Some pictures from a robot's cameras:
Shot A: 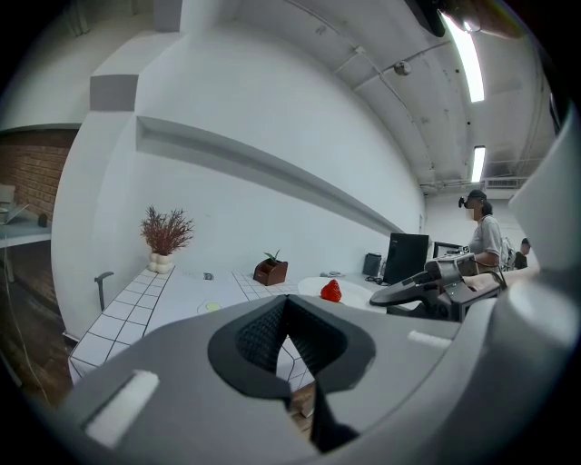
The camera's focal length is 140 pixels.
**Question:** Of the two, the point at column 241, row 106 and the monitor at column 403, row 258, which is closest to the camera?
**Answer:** point at column 241, row 106

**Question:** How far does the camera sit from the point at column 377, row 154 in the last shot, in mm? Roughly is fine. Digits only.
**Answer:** 1498

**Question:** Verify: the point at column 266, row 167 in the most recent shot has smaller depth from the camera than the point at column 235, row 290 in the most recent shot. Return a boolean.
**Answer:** false

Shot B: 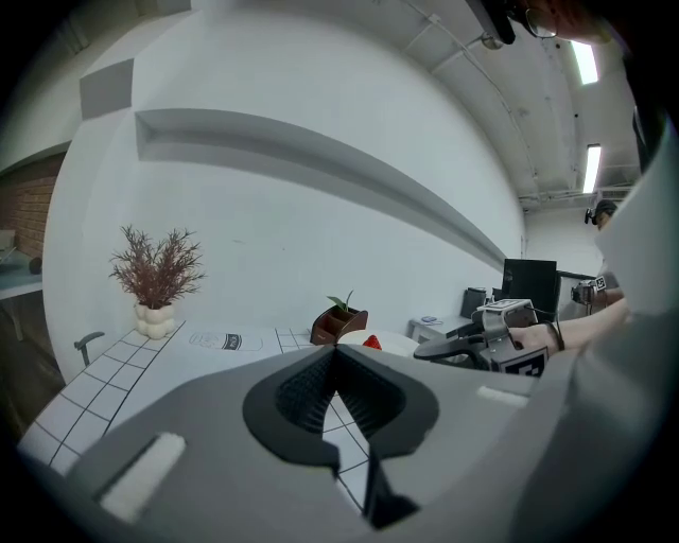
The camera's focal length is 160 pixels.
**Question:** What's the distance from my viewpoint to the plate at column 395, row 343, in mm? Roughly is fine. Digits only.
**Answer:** 274

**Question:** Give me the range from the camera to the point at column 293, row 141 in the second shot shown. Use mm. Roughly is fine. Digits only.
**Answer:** 530

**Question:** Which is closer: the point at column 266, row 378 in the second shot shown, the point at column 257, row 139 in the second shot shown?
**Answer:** point at column 266, row 378 in the second shot shown

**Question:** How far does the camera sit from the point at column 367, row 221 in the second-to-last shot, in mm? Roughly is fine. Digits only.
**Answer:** 1569

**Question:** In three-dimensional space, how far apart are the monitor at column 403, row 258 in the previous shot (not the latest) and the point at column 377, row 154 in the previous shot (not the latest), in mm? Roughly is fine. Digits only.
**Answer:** 1363

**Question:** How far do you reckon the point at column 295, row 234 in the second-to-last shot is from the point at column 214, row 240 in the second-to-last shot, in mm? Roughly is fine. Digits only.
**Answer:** 569

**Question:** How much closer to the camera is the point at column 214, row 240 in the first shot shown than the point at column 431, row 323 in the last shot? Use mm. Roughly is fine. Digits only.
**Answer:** 130

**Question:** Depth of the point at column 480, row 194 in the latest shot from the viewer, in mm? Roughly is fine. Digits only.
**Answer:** 1069

